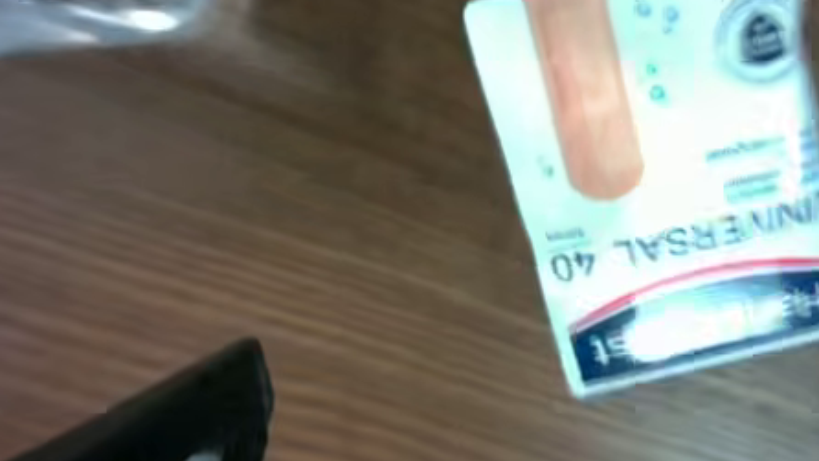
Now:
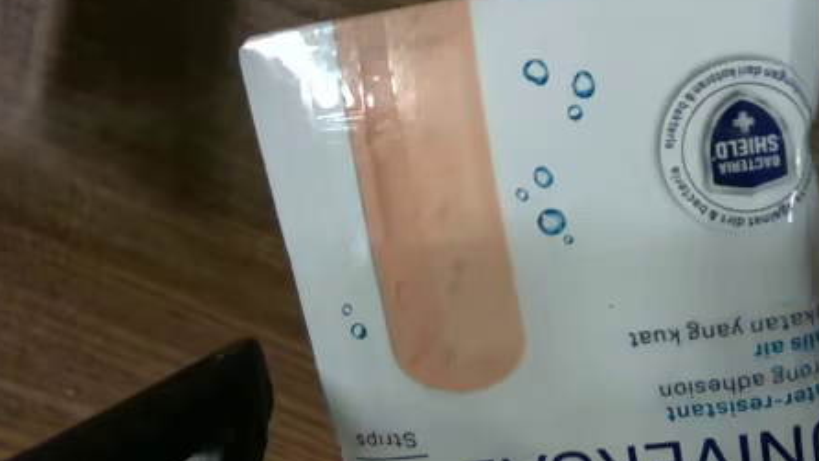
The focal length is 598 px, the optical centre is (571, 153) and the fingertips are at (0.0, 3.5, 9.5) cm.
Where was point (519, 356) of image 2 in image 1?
[641, 173]
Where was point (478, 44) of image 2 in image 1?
out of view
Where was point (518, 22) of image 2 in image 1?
out of view
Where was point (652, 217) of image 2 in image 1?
[714, 84]
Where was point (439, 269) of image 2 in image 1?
[594, 127]
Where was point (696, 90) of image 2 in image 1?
[734, 11]
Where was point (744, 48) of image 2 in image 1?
out of view
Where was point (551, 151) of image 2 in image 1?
[654, 52]
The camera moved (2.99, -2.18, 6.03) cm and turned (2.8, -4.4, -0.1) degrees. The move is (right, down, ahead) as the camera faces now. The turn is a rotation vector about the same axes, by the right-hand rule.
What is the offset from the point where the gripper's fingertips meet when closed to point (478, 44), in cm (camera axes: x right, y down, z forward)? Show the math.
In image 1: out of view, so can't triangulate
Depth ≈ 7.8 cm
Right of the camera = (x - centre x) · depth / focal length = (478 - 571) · 7.8 / 598 = -1.2 cm
Down from the camera = (y - centre y) · depth / focal length = (44 - 153) · 7.8 / 598 = -1.4 cm
From the fingertips = (right, down, depth) - fingertips = (-1.2, -1.4, 7.8) - (0.0, 3.5, 9.5) = (-1.2, -4.9, -1.7) cm
If I closed now, would that point be between the fingertips? no
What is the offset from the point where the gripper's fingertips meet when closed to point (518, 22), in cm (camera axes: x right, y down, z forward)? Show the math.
In image 1: out of view, so can't triangulate
Depth ≈ 7.8 cm
Right of the camera = (x - centre x) · depth / focal length = (518 - 571) · 7.8 / 598 = -0.7 cm
Down from the camera = (y - centre y) · depth / focal length = (22 - 153) · 7.8 / 598 = -1.7 cm
From the fingertips = (right, down, depth) - fingertips = (-0.7, -1.7, 7.8) - (0.0, 3.5, 9.5) = (-0.7, -5.2, -1.7) cm
If I closed now, would that point be between the fingertips? no
